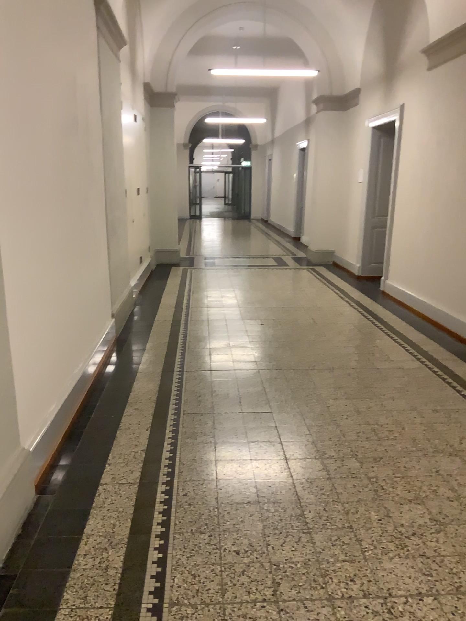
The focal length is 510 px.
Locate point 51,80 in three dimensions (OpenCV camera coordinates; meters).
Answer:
(-1.03, -1.27, 2.93)

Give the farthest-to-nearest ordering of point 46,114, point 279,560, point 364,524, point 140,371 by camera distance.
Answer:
point 140,371 → point 46,114 → point 364,524 → point 279,560

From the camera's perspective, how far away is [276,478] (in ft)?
8.85

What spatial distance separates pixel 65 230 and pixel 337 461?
217cm

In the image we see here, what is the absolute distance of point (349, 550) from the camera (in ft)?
7.14

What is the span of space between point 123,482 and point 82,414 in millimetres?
908

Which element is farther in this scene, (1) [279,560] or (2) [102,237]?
(2) [102,237]

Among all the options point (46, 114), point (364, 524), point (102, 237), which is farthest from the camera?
point (102, 237)

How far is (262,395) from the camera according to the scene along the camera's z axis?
12.3 feet

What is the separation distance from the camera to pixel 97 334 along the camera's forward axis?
4.34 meters

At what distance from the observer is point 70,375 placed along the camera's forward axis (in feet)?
11.1

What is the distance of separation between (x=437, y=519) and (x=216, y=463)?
3.74 ft

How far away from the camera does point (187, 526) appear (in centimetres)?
231

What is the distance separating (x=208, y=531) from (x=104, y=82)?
3911 mm

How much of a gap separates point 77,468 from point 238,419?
1.07 m

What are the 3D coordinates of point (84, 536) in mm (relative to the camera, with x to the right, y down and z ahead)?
(-638, 1009, 2230)

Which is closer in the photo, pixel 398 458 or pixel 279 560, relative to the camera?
pixel 279 560

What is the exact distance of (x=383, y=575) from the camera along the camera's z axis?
2047 millimetres

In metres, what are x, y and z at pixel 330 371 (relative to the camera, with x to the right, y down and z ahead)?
(0.80, 0.55, 4.22)

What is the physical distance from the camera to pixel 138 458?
9.42 ft

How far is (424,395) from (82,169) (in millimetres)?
2986

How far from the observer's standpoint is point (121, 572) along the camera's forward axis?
2.03 metres

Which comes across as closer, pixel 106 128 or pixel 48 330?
pixel 48 330
